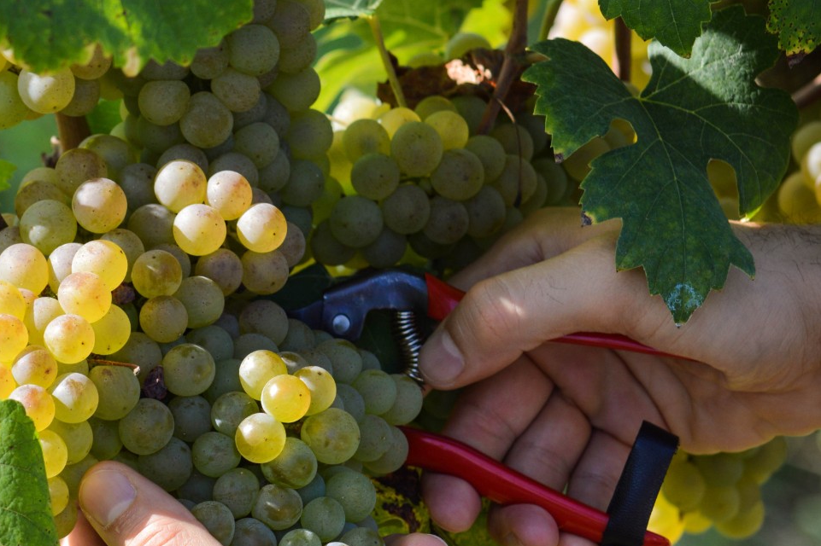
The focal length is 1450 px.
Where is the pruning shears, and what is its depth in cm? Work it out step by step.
Location: (474, 462)
Edge pixels: (330, 289), (667, 541)
Span in the image = √((667 - 330)² + (541 - 289)²) = 421 px
Physical span ≈ 14.5 cm
Depth = focal length · physical span / span in the image = 1450 · 14.5 / 421 = 49.9 cm
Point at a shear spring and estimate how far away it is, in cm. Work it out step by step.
Location: (408, 341)
Edge pixels: (402, 310), (420, 384)
Span in the image = √((420 - 402)² + (384 - 310)²) = 76 px
Physical span ≈ 2.6 cm
Depth = focal length · physical span / span in the image = 1450 · 2.6 / 76 = 49.6 cm
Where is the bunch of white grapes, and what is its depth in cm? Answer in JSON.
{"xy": [183, 371], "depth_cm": 42.1}
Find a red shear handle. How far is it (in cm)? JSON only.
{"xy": [510, 486], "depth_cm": 50.1}
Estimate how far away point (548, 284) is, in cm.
48.8
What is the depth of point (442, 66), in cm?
52.8
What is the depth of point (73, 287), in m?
0.40
